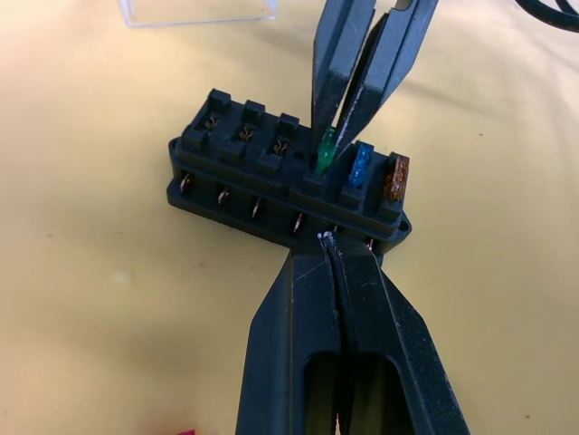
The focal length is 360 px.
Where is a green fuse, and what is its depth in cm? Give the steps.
Pixel: (327, 149)
Edge pixels: (322, 173), (330, 128)
Size in the image = √((330 - 322)² + (173 - 128)²) = 46 px
Physical size ≈ 1.7 cm
Distance from the camera = focal length · physical size / size in the image = 360 · 1.7 / 46 = 13.3 cm
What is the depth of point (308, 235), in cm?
14.6
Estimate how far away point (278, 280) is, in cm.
7.5
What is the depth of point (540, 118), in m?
0.229
